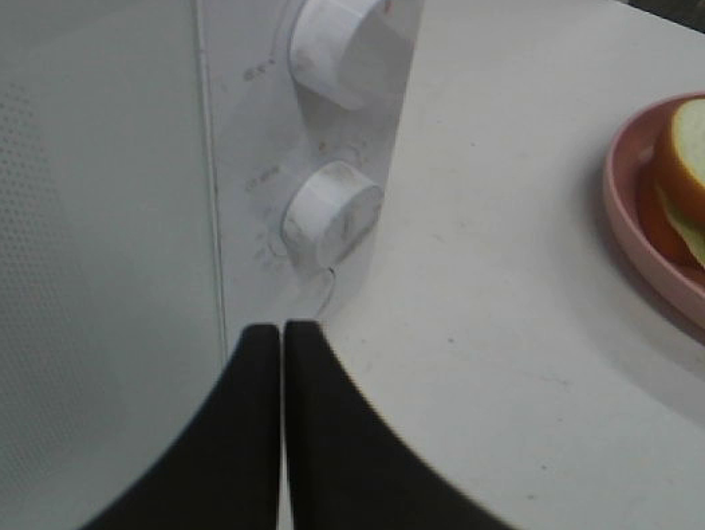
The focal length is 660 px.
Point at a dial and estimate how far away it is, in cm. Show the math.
Location: (331, 218)
Opposite edges: (296, 262), (363, 173)
Size in pixels = sqrt((363 - 296)^2 + (262 - 173)^2) = 111 px
True size ≈ 4.4 cm
Depth = focal length * true size / size in pixels = 660 * 4.4 / 111 = 26.2 cm
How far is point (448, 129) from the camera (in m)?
0.482
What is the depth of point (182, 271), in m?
0.212
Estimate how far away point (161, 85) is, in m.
0.164
